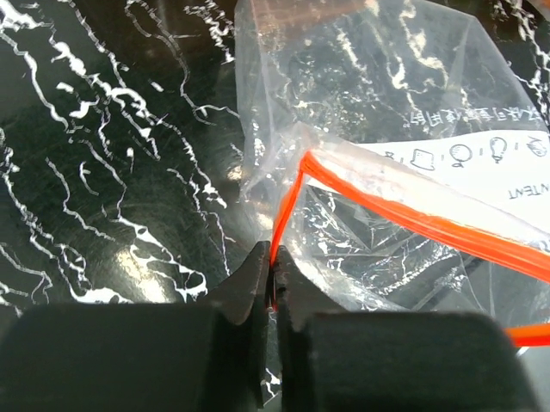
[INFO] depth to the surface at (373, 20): 32.8 cm
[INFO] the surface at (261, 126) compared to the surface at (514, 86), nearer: the surface at (261, 126)
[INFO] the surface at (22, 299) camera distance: 25.9 cm
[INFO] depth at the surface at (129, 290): 28.0 cm
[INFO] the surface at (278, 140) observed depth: 30.6 cm
